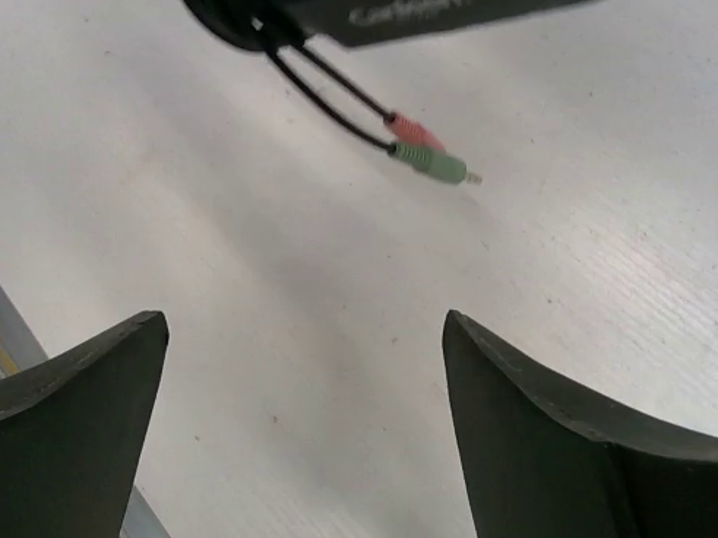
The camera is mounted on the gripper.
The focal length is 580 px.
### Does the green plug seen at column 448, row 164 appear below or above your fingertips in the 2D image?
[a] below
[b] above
b

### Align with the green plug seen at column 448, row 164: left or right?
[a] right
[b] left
a

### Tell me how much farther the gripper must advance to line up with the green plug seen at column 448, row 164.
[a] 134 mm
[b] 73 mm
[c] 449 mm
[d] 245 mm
a

